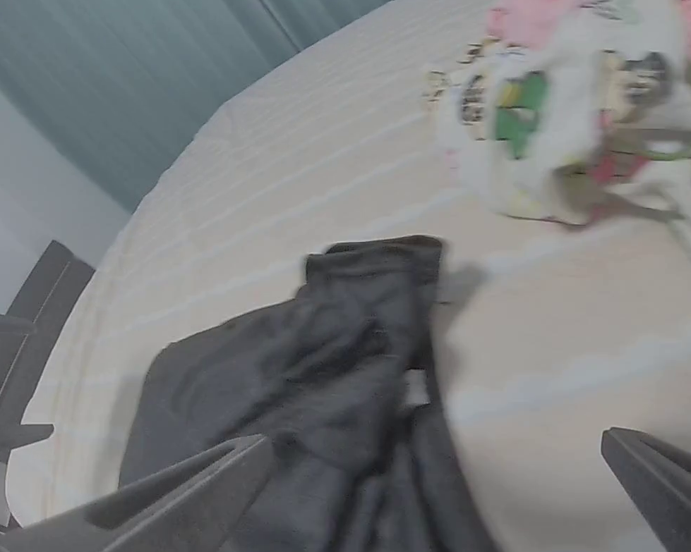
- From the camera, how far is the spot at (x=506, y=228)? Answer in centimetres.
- Roughly 20.8 cm.
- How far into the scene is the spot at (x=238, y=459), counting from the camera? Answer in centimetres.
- Roughly 8.4 cm.
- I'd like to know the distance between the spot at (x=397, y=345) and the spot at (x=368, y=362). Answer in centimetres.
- Roughly 1.6 cm.
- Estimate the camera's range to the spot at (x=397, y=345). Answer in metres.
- Roughly 0.174 m.
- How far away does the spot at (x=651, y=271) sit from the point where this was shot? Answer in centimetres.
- Roughly 13.7 cm.
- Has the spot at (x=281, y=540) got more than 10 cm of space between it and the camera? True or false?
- True.
